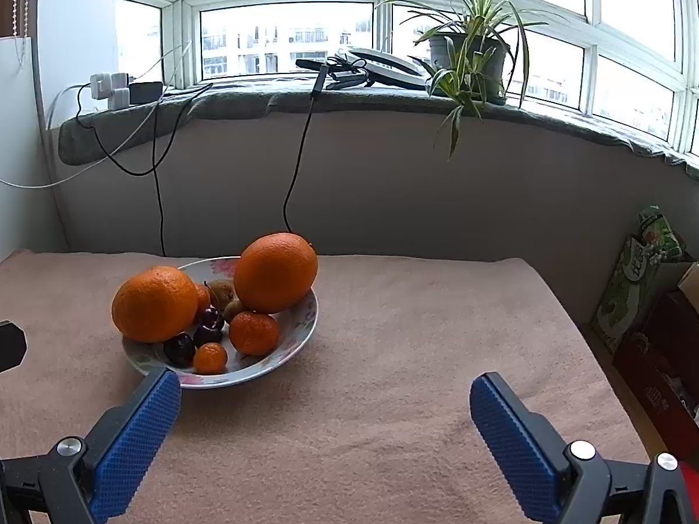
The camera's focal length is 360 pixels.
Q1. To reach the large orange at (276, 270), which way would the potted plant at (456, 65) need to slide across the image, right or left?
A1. left

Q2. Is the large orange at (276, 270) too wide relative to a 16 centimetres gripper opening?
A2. no

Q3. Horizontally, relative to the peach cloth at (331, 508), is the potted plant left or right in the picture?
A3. right

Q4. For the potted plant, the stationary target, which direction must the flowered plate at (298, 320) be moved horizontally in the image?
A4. right

